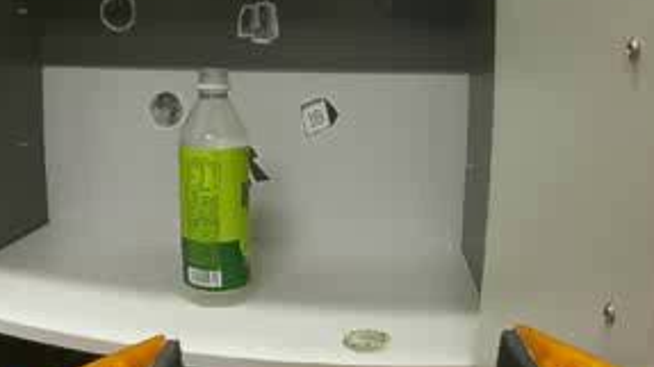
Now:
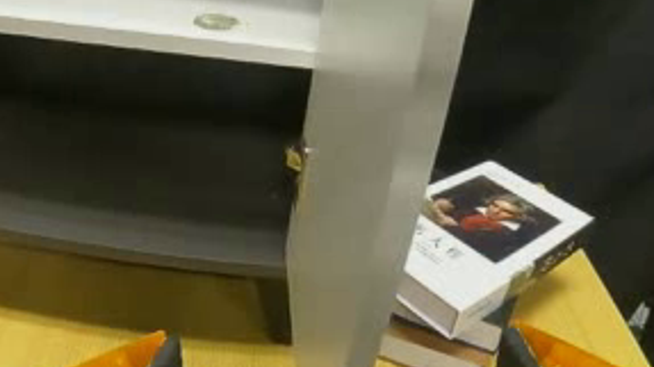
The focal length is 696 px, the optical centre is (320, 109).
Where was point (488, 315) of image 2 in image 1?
out of view
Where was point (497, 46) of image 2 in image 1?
hidden
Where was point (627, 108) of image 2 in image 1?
out of view
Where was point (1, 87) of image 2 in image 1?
out of view
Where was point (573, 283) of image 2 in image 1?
out of view
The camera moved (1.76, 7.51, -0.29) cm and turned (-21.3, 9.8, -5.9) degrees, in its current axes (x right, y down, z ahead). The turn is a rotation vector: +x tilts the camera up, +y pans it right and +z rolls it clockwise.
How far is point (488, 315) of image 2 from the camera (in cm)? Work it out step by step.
Same point in image 1: out of view, so can't triangulate
Depth ≈ 58.4 cm
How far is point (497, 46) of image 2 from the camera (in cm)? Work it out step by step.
Same point in image 1: hidden, so can't triangulate
Depth ≈ 102.0 cm
